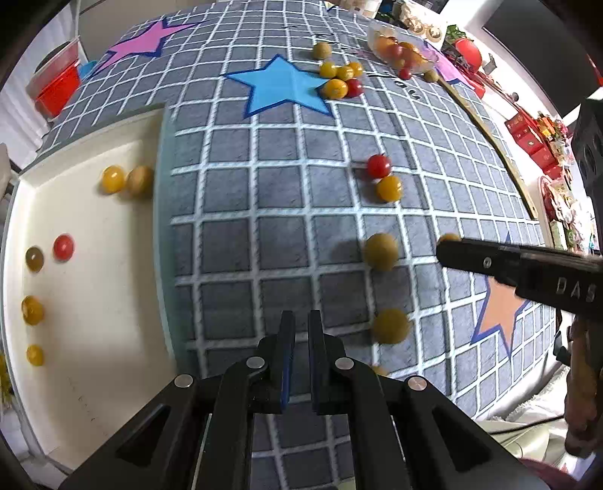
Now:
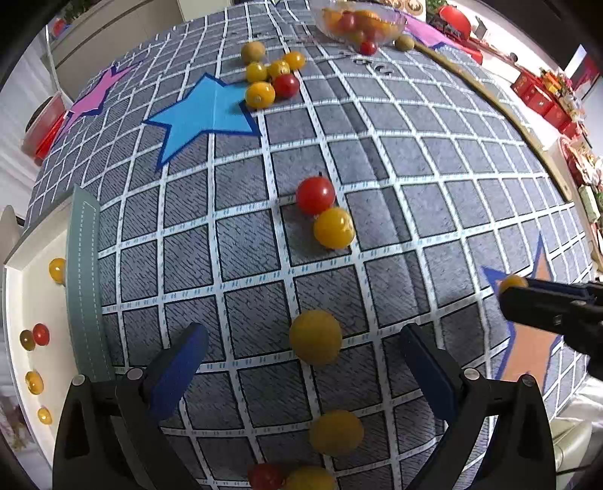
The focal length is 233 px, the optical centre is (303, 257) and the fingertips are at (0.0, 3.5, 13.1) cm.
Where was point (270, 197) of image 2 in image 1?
[346, 160]
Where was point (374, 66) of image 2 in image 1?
[408, 89]
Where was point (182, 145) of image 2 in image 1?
[268, 104]
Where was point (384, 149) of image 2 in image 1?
[415, 151]
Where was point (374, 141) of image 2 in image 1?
[409, 144]
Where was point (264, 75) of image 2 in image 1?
[334, 74]
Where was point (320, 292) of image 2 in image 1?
[377, 227]
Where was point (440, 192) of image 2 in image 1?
[446, 186]
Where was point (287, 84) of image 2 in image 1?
[354, 87]
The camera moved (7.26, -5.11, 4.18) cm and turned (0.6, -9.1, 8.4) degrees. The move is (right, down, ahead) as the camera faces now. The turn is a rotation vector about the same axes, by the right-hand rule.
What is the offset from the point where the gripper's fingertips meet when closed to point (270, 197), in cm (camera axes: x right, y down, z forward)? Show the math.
Same point in image 1: (346, 160)
Lens distortion: small
Corrected for the turn = (346, 160) rotated by (-0.6, 9.1, -8.4) degrees = (370, 151)
Disparity in x = 370 - 270 = 100 px
Pixels from centre = 370 - 303 = 67 px
Depth = (focal length * move right - pixels from centre * move ahead) / disparity = (233 * 7.26 - 67 * 4.18) / 100 = (1691.58 - 280.06) / 100 = 1411.52 / 100 = 14.1 cm
Right of the camera = (x - centre x) * depth / focal length = (270 - 303) * 14.1 / 233 = -2.0 cm
Down from the camera = (y - centre y) * depth / focal length = (197 - 257) * 14.1 / 233 = -3.6 cm
From the fingertips = (right, down, depth) - fingertips = (-2.0, -3.6, 14.1) - (0.0, 3.5, 13.1) = (-2.0, -7.1, 1.0) cm
Between the fingers? no
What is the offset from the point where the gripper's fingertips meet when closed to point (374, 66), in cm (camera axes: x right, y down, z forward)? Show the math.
Same point in image 1: (408, 89)
Lens distortion: too large to triangulate
Depth: about 17.8 cm
Right of the camera: about 7.6 cm
Down from the camera: about -20.5 cm
From the fingertips = (right, down, depth) - fingertips = (7.6, -20.5, 17.8) - (0.0, 3.5, 13.1) = (7.6, -24.0, 4.7) cm
Between the fingers? no
